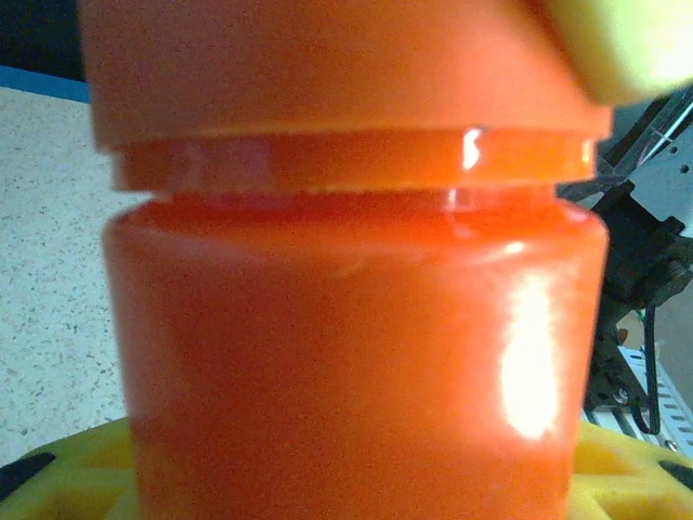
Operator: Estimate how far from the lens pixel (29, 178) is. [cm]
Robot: Roughly 38.7cm
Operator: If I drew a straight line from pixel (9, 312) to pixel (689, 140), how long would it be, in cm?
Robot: Roughly 50.4cm
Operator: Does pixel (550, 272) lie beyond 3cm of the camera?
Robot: Yes
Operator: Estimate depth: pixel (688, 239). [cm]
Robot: Roughly 31.5cm
